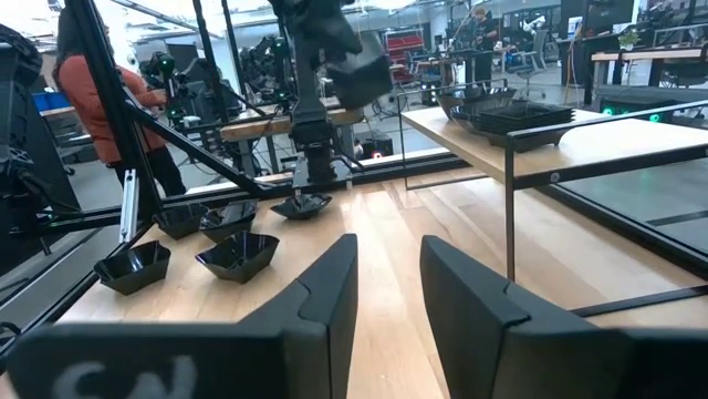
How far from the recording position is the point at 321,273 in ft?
0.257

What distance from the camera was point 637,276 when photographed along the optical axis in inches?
15.08

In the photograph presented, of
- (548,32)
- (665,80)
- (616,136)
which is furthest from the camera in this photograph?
(548,32)

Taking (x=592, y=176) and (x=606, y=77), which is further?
(x=606, y=77)

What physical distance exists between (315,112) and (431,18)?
3.145 meters

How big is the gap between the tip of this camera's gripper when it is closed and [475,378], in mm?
45

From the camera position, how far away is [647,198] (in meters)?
0.487

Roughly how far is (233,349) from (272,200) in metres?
0.763

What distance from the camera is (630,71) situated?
2692 mm

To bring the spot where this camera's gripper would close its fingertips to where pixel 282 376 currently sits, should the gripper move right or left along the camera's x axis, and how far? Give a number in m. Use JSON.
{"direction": "left", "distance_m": 0.018}

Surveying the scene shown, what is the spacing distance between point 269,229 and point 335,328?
1.889 ft

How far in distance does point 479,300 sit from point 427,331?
0.296m

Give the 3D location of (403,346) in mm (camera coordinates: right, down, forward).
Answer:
(45, 131, 321)

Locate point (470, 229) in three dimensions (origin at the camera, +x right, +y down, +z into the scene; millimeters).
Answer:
(170, 43, 520)

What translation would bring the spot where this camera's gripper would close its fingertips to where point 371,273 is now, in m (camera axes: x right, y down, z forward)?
(0.012, 0.072, 0.335)

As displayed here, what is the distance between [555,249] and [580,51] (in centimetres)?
364.4

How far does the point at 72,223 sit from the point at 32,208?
0.076 metres

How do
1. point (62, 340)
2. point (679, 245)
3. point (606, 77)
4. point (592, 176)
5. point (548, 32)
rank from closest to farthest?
point (62, 340) < point (592, 176) < point (679, 245) < point (606, 77) < point (548, 32)

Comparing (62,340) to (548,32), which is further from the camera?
(548,32)

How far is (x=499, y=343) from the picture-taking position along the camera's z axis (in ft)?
0.196

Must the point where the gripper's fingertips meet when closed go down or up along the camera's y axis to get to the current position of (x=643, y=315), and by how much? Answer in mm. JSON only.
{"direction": "down", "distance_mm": 87}

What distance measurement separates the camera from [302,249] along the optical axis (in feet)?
1.768

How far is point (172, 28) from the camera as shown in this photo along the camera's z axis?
299.7 cm

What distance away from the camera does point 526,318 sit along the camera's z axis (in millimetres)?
61

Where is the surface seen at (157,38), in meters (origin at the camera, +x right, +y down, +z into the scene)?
(-1.640, -1.354, 2.990)

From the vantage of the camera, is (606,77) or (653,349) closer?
(653,349)

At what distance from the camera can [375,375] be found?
0.295m
